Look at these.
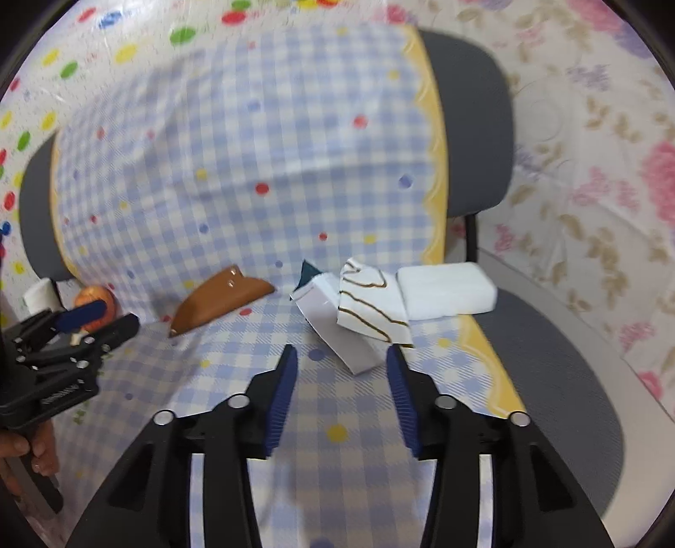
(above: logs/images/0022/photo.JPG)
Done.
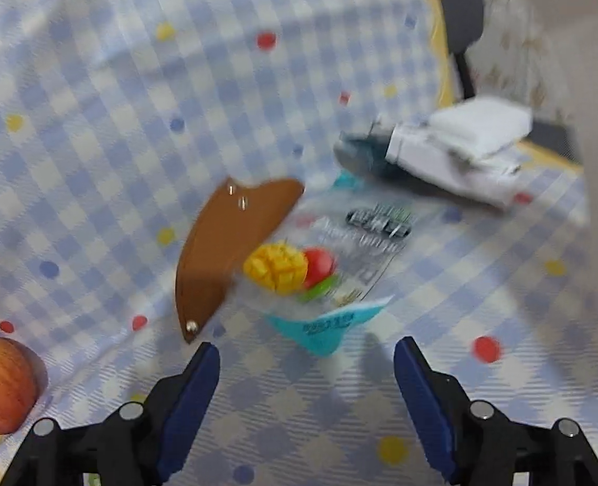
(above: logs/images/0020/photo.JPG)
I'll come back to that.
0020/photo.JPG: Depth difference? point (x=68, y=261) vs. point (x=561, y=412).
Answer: 8.4 cm.
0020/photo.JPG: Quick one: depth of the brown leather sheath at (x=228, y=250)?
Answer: 21.2 cm.
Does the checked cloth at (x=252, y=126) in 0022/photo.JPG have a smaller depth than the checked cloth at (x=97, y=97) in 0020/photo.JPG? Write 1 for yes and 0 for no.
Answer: 0
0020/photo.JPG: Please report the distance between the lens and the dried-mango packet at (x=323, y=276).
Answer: 17.7 cm.
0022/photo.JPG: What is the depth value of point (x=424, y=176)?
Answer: 26.6 cm.
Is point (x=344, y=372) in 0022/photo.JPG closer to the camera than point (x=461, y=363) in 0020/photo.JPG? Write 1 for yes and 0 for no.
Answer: 0
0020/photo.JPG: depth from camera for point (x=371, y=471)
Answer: 9.9 cm.
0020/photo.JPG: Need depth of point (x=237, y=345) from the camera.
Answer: 17.0 cm.
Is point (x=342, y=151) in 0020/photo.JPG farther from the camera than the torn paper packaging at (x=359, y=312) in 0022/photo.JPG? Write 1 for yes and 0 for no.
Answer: 1
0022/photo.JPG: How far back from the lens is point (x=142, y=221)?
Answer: 23.7 cm.
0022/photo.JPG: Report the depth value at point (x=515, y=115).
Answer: 28.1 cm.
